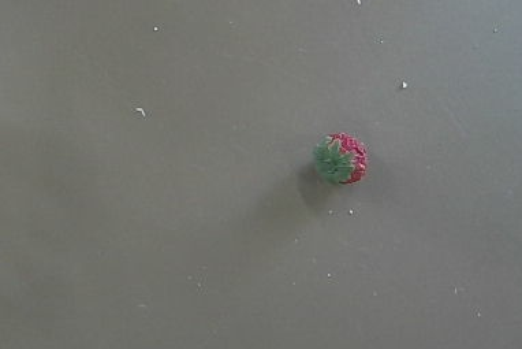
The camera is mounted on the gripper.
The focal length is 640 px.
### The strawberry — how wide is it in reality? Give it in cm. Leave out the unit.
3.0

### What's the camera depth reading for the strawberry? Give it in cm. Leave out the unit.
37.9

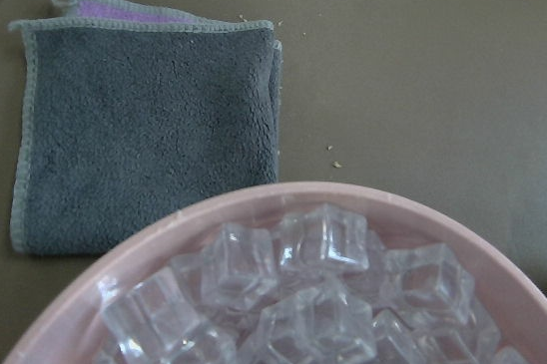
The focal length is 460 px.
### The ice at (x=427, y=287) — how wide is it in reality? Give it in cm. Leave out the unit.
3.2

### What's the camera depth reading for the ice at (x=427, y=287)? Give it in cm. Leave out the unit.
16.6

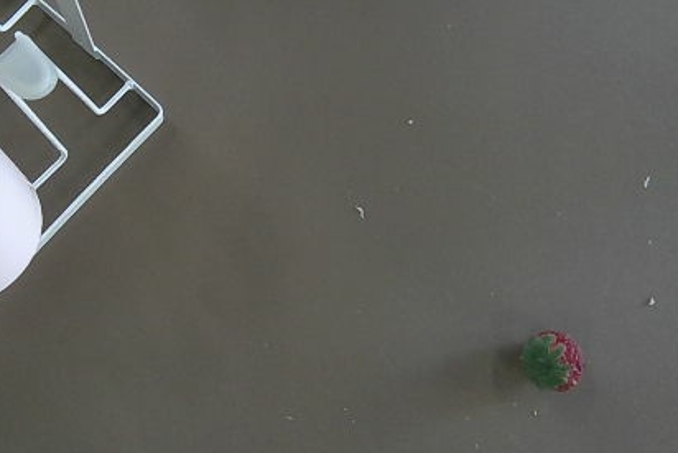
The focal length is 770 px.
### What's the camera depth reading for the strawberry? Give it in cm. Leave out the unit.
43.5

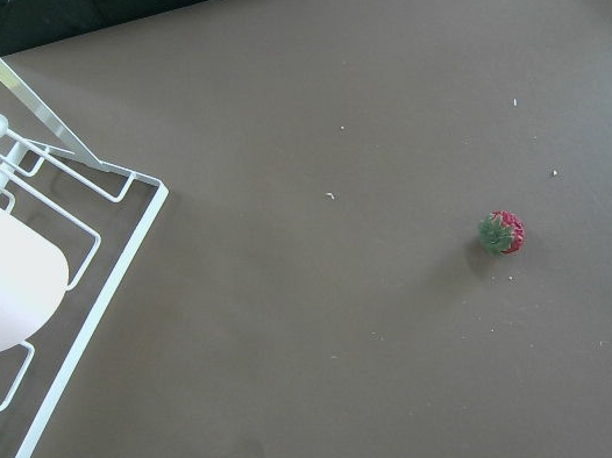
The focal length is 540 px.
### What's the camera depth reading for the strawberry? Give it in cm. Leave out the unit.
37.8

